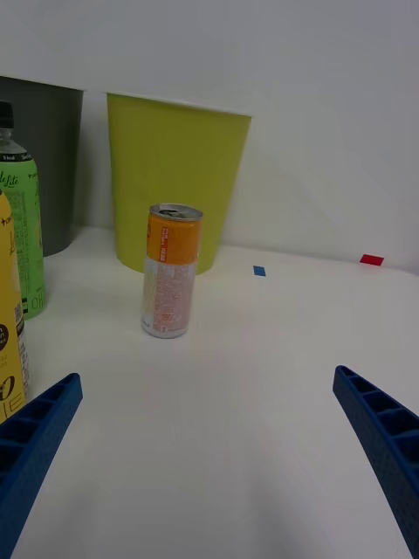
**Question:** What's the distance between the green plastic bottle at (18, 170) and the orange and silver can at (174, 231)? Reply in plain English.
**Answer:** The distance is about 0.137 meters.

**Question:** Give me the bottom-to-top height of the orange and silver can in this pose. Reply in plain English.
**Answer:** Its top is 0.133 meters up.

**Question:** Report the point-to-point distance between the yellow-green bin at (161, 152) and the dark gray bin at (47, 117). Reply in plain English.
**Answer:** roughly 0.147 meters

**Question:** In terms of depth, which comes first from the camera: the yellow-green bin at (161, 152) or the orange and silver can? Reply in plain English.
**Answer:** Going with the orange and silver can.

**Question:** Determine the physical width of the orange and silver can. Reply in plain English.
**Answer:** 0.051 meters

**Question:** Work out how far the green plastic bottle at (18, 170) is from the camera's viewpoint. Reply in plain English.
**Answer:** It's 0.279 meters away.

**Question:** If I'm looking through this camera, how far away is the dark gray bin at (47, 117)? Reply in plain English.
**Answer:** It's 0.417 meters away.

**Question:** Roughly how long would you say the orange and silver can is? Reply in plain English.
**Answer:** close to 0.139 meters

